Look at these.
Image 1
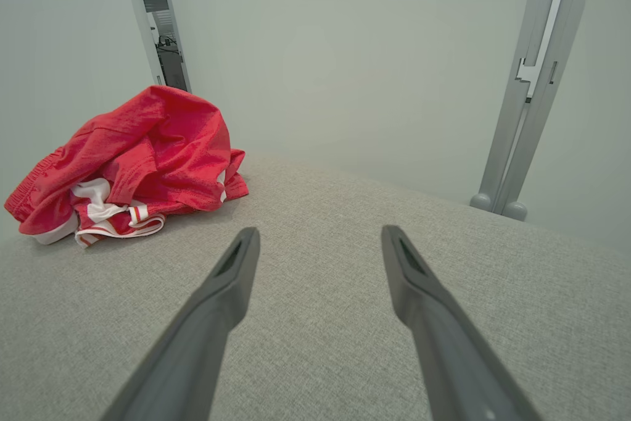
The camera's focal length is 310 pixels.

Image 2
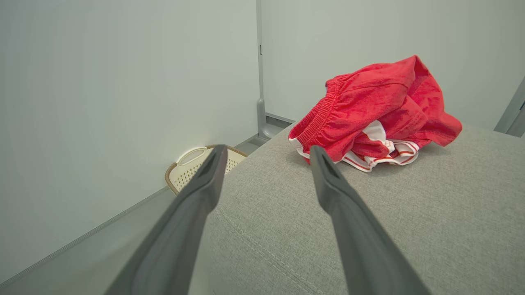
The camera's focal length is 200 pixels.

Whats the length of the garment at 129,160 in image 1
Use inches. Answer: 9 inches
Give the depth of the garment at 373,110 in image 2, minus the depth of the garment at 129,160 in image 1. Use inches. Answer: -2 inches
